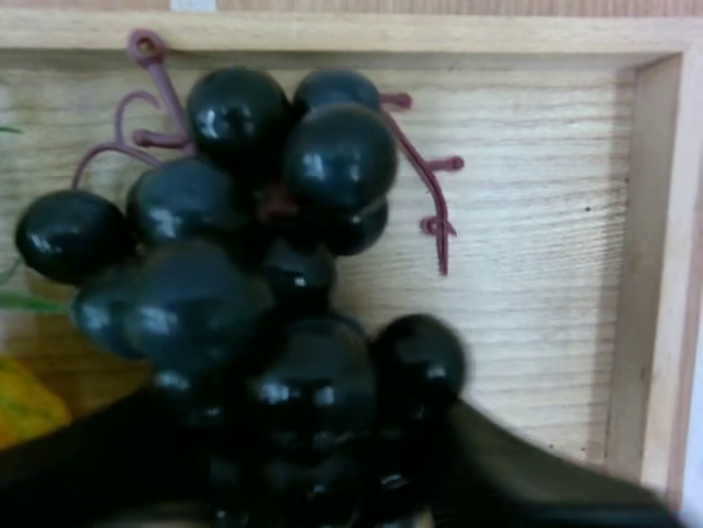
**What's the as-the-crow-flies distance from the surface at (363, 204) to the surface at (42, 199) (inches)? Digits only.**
2.5

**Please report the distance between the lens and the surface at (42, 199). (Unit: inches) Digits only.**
3.3

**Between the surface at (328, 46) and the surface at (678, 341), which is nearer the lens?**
surface at (328, 46)

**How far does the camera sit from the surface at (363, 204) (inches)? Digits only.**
3.2

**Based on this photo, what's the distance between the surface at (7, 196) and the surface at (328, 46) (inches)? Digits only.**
3.6

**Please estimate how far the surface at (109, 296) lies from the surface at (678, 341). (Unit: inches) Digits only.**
5.6

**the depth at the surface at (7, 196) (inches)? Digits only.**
4.3

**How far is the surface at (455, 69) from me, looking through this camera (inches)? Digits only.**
4.4

